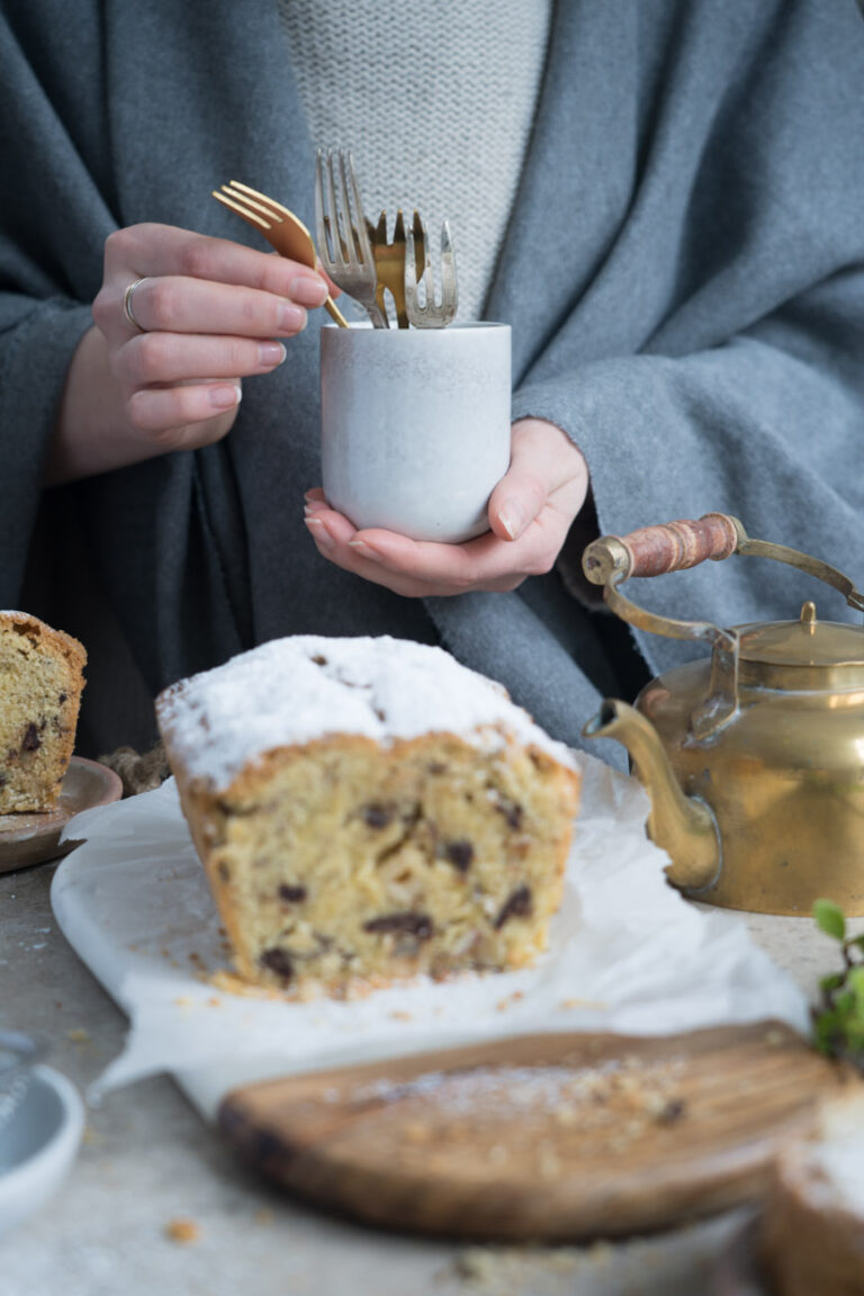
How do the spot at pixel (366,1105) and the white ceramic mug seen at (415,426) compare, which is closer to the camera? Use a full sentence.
Comparing the spot at pixel (366,1105) with the white ceramic mug seen at (415,426), the nearer to the camera is the spot at pixel (366,1105).
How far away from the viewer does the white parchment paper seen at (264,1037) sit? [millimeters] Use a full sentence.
Measured from the camera, the white parchment paper seen at (264,1037) is 659 millimeters away.
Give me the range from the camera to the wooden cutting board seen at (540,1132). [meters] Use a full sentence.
The wooden cutting board seen at (540,1132) sits 0.608 meters from the camera.
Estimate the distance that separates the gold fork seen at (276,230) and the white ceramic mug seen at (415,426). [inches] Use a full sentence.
Between the gold fork seen at (276,230) and the white ceramic mug seen at (415,426), the distance is 4.6 inches.
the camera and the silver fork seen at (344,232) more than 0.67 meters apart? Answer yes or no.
Yes
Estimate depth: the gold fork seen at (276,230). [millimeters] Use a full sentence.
The gold fork seen at (276,230) has a depth from the camera of 858 millimeters.
